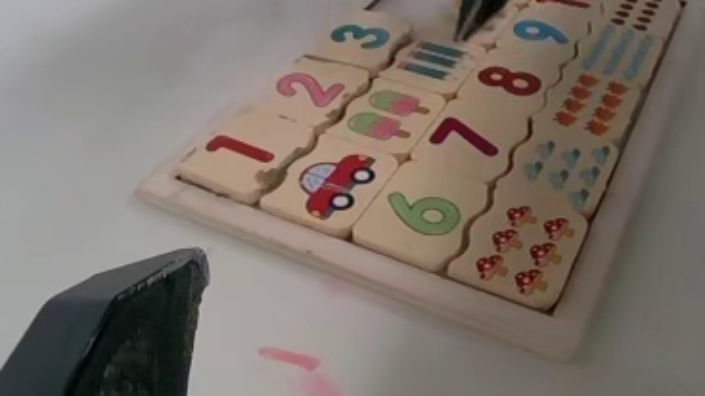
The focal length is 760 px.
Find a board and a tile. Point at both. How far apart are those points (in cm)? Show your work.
Board: pixel (520, 278), depth ≈ 18.9 cm
Tile: pixel (418, 220), depth ≈ 20.5 cm
Difference in the image plane ≈ 2.8 cm
Depth difference = 20.5 − 18.9 = 1.6 cm
Distance = √(difference in the image plane² + depth difference²) = √(2.8² + 1.6²) = 3.2 cm
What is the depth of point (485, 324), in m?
0.18
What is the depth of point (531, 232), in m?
0.20
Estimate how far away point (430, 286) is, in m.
0.19
